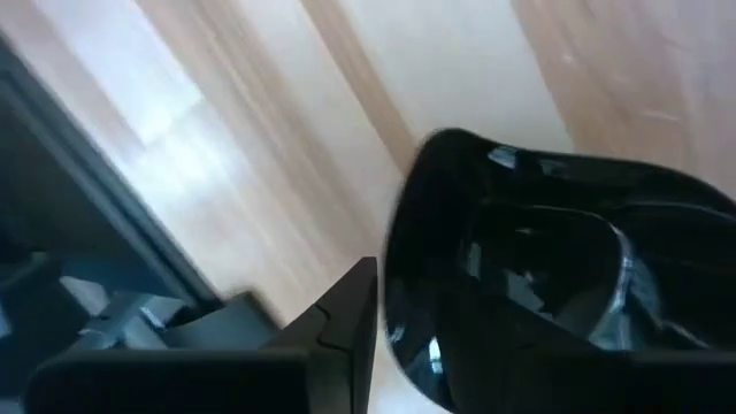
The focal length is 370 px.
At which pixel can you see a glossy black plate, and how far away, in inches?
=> (552, 276), 4.2 inches
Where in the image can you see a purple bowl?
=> This image doesn't seem to have a purple bowl in it.
